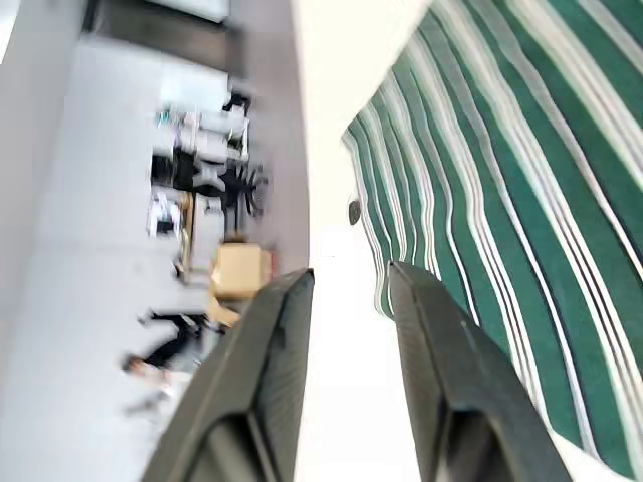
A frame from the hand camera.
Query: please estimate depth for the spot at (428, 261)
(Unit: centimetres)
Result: 24 centimetres
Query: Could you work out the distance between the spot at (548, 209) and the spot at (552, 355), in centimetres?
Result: 8 centimetres
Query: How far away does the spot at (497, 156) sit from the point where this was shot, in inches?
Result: 7 inches
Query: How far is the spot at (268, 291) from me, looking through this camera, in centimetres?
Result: 7 centimetres
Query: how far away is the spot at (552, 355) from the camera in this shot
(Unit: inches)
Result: 6 inches
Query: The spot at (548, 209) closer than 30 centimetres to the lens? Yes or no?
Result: yes
